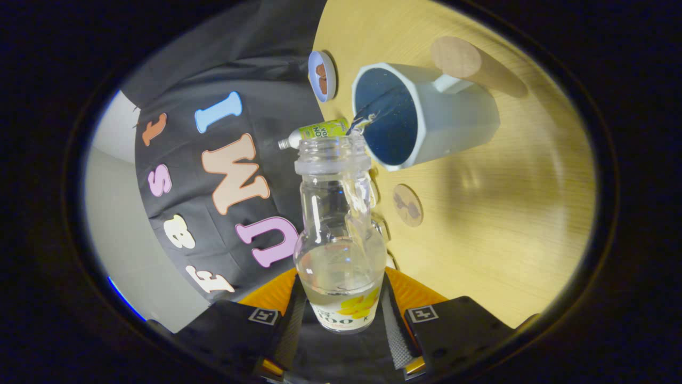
**point [419, 264] further from lens than point [428, 177]
Return a boolean.**
True

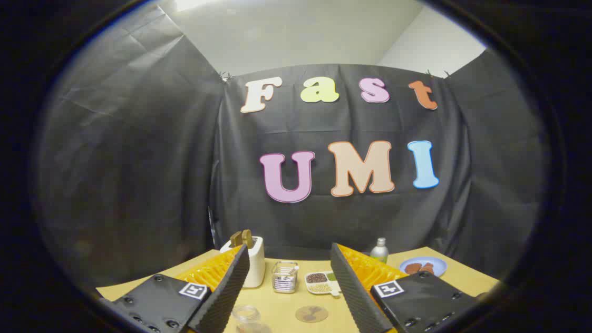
**point [346, 236] further from lens than point [317, 104]
Return a boolean.**
False

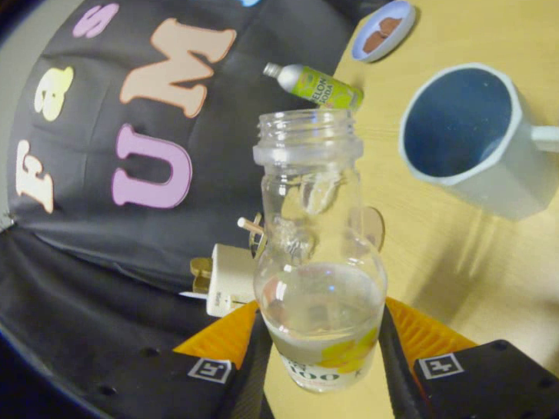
**point [522, 262] further from lens than point [344, 126]
Return a boolean.**
True

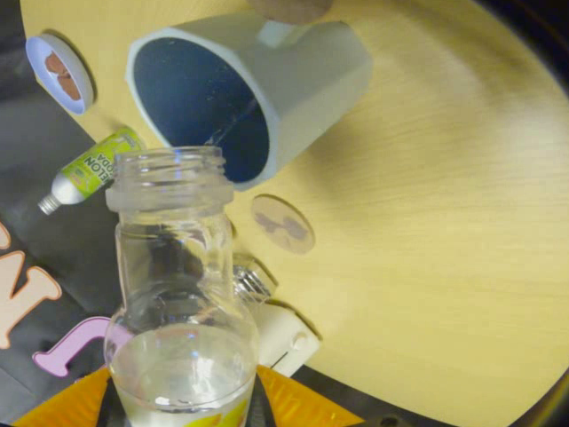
**point [358, 202] further from lens than point [47, 180]
Return a boolean.**
False

